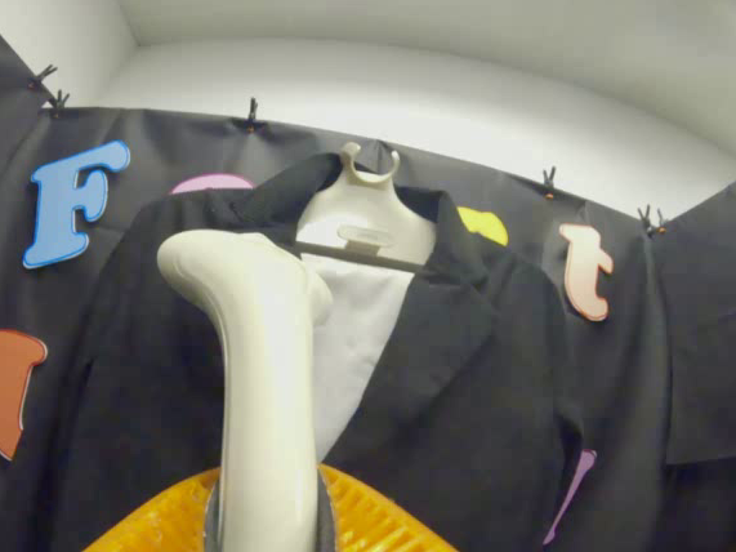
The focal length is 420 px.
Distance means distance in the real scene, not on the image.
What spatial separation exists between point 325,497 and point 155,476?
0.518 feet

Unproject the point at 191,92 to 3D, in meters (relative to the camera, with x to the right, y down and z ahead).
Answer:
(-0.687, -0.907, 1.470)

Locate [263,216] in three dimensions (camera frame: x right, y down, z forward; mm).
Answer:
(-77, -53, 304)

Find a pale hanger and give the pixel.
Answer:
(368, 217)

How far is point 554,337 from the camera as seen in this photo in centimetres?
34.4

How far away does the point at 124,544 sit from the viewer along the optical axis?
6.6cm

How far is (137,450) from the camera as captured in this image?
0.653 ft

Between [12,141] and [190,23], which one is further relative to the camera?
[190,23]

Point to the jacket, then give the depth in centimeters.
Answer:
[471,412], 27.4 centimeters

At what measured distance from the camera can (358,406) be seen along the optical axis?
0.239 meters

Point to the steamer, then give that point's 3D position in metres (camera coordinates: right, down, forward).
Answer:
[263,436], at (-0.028, 0.052, 0.107)

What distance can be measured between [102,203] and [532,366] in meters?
0.834

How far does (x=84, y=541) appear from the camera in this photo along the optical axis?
0.498ft

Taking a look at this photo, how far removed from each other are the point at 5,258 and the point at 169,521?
2.858 feet

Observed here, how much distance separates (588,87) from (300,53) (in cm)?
149.5

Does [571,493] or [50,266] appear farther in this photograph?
[571,493]

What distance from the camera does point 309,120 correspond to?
1.394 m

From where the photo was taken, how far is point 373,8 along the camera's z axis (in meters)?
1.546

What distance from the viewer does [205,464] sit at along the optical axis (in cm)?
21.1

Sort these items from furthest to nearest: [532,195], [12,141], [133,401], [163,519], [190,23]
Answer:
[190,23] → [532,195] → [12,141] → [133,401] → [163,519]
